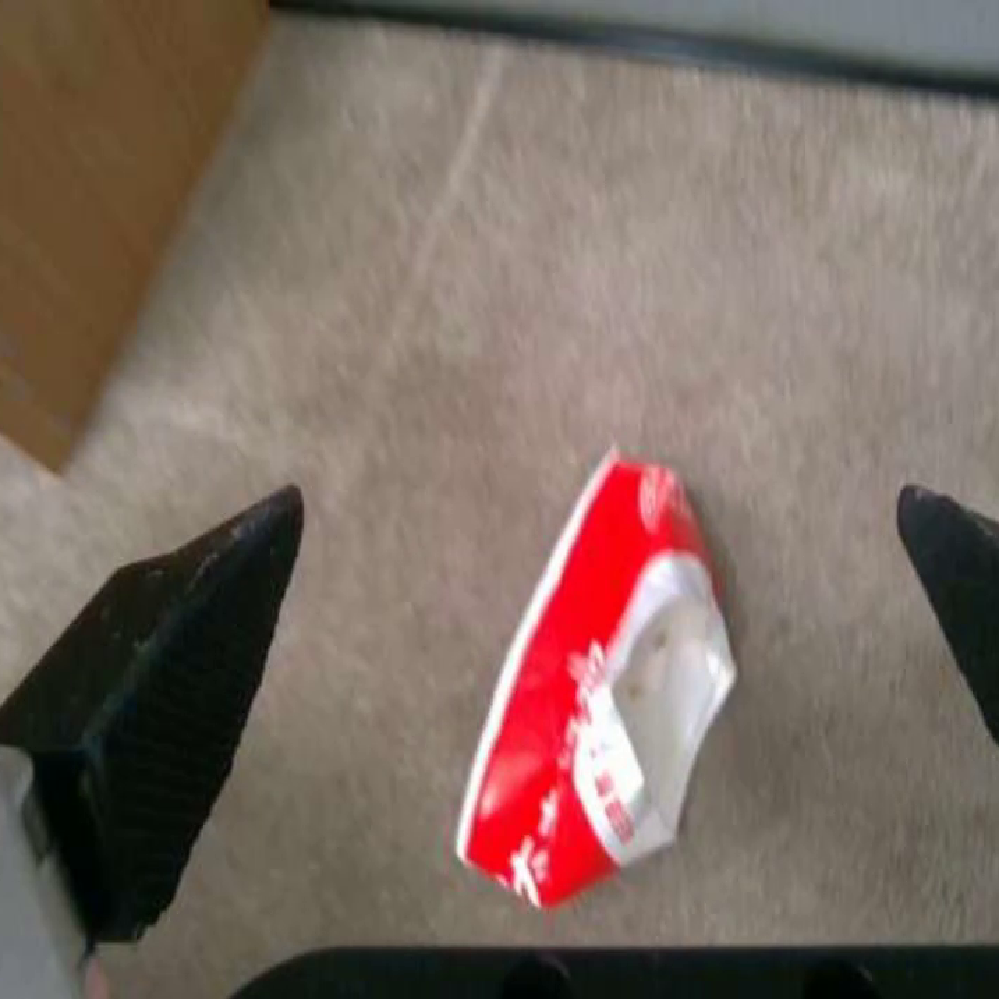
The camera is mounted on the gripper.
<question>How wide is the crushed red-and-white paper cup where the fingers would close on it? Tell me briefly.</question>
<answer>The crushed red-and-white paper cup is approximately 9.1cm in width.</answer>
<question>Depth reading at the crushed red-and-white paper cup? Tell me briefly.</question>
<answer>From the viewpoint of this photo, the crushed red-and-white paper cup is 27.8cm away.</answer>
